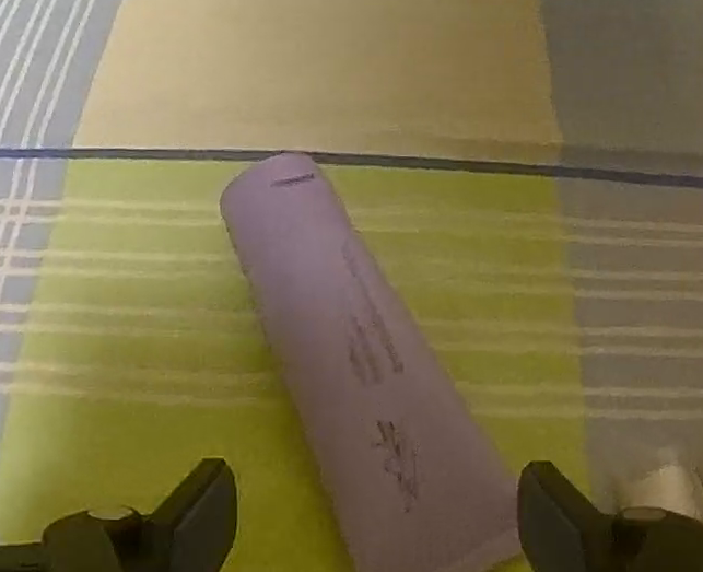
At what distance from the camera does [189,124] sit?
24.3 cm

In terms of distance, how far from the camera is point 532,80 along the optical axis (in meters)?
0.256

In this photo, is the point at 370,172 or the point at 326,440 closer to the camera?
the point at 326,440

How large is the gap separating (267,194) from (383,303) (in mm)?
40

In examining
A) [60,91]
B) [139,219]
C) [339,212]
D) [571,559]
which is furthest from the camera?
[60,91]

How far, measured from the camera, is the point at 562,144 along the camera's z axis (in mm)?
244

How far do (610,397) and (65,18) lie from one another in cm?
21.7

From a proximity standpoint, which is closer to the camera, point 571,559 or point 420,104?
point 571,559

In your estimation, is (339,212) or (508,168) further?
(508,168)

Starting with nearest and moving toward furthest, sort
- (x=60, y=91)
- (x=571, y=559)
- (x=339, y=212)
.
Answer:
(x=571, y=559) → (x=339, y=212) → (x=60, y=91)

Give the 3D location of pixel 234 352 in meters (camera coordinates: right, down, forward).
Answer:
(-0.030, 0.017, 0.208)

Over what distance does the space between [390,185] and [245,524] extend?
0.105 meters

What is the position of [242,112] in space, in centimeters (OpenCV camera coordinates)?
(-3.4, -5.3, 24.5)

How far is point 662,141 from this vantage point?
24.6cm

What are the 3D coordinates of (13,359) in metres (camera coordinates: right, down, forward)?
(-0.090, 0.020, 0.204)

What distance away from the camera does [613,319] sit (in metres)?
0.216

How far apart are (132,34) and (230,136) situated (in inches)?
2.28

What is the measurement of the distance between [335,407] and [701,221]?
0.130m

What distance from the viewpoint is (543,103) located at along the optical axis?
0.251 metres

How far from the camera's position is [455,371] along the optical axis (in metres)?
0.208

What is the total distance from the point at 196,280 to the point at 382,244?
0.052 metres

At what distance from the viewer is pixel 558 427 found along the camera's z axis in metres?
0.201

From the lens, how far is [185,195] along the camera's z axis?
0.230 metres
